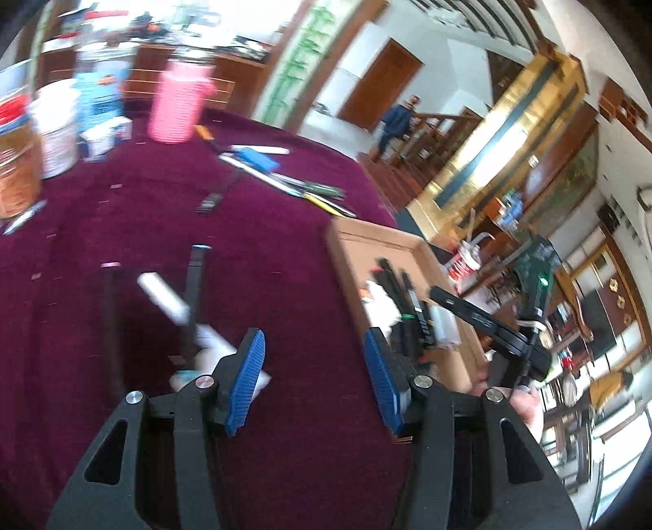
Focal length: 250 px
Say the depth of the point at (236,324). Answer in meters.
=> About 0.228 meters.
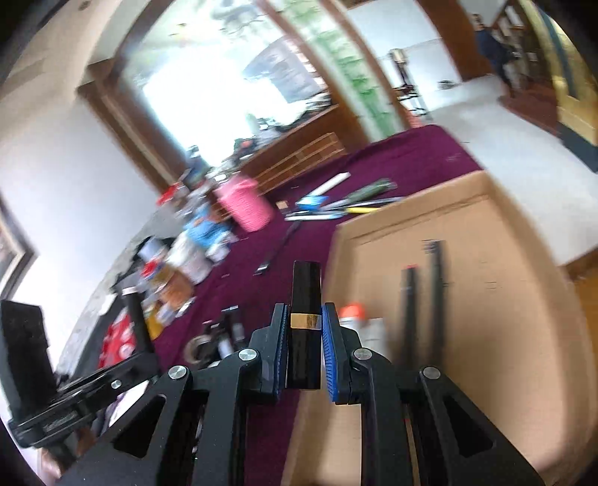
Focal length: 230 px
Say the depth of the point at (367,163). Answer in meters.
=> About 0.471 meters.
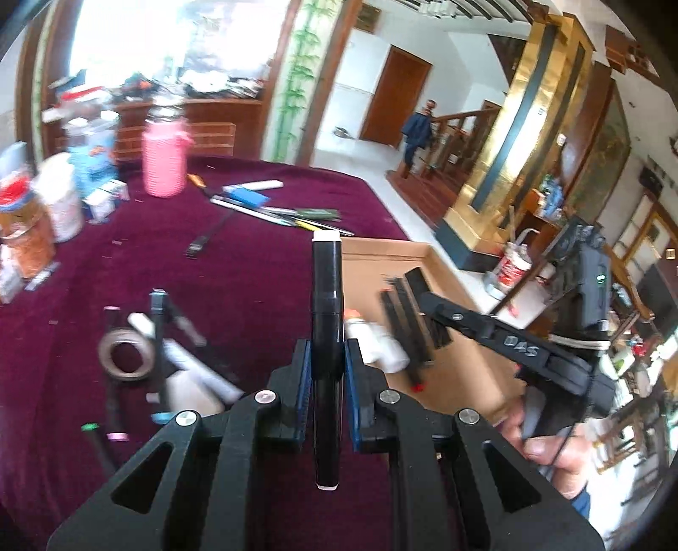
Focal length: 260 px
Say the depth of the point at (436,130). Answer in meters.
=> About 2.665 meters.
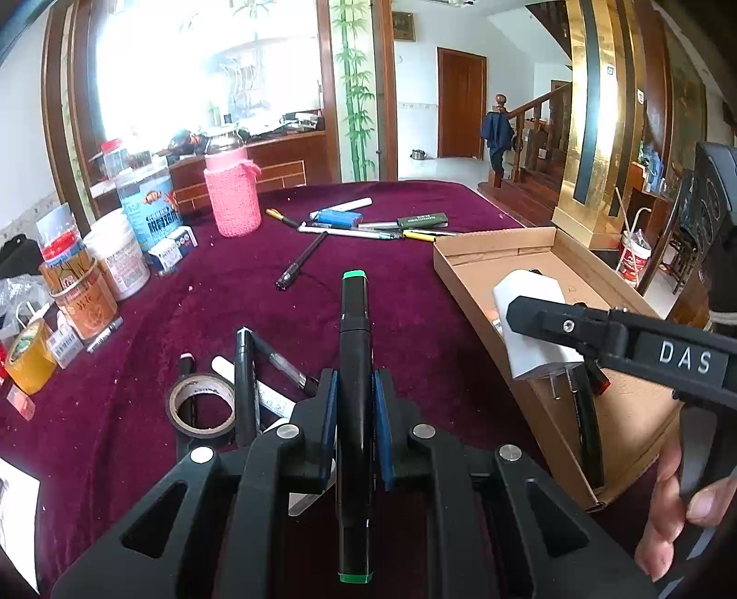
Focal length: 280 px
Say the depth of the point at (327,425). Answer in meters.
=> About 0.083 meters.
